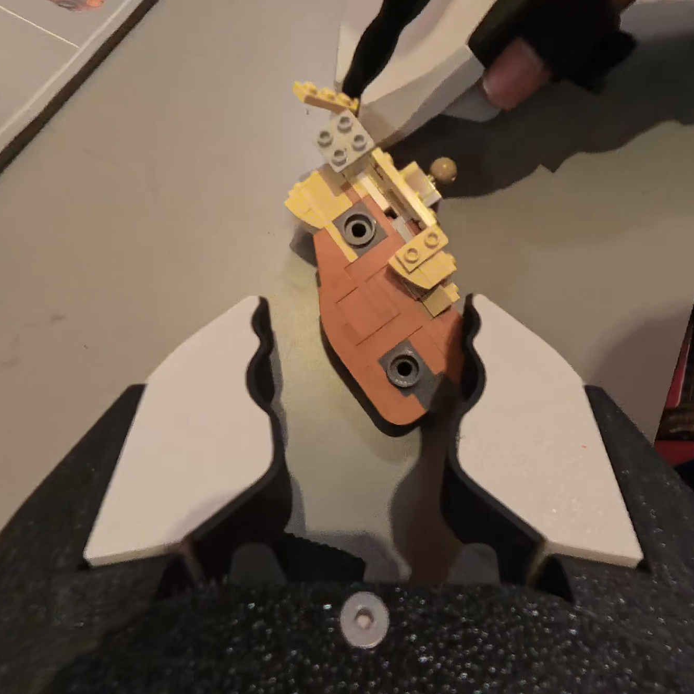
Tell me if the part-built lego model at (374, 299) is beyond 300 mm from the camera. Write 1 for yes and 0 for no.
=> 0
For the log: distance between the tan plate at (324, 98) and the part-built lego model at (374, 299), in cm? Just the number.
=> 7.2
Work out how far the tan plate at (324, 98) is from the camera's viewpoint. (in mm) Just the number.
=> 144
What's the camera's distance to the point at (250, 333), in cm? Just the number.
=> 10.7
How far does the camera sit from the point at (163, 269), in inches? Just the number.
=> 6.5
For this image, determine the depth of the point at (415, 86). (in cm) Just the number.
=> 13.6
